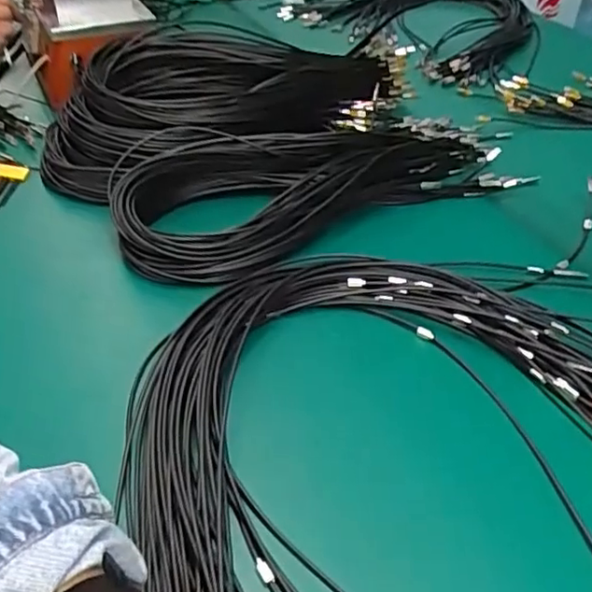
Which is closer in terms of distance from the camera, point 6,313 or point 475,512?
point 475,512

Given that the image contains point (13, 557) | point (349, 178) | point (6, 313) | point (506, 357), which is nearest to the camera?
point (13, 557)

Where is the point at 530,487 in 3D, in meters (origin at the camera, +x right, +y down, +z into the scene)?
(0.187, 0.152, 0.500)

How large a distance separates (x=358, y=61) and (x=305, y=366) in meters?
0.556

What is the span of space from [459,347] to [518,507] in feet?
0.488

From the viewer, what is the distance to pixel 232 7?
4.475 feet

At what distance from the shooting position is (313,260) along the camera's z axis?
66.3 centimetres

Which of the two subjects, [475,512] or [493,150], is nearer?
[475,512]

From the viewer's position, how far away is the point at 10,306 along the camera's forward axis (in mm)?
810

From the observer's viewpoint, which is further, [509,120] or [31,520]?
[509,120]

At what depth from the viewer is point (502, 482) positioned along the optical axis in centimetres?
51.0

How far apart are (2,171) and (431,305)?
56.2cm

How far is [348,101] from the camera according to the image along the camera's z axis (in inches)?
35.21

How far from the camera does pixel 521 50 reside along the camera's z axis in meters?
1.168

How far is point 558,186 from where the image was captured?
817 mm

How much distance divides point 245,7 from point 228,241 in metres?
0.919

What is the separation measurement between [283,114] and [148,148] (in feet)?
0.626

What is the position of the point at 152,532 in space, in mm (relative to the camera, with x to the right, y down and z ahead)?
(-98, 161, 429)

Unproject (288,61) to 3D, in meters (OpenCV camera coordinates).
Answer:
(-0.010, -0.334, 0.895)

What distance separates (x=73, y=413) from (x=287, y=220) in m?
0.418

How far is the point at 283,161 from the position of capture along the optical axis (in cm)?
76.1

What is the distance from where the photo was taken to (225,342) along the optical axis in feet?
1.818

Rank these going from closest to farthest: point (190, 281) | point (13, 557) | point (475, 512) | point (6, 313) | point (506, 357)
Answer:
point (13, 557)
point (475, 512)
point (506, 357)
point (190, 281)
point (6, 313)
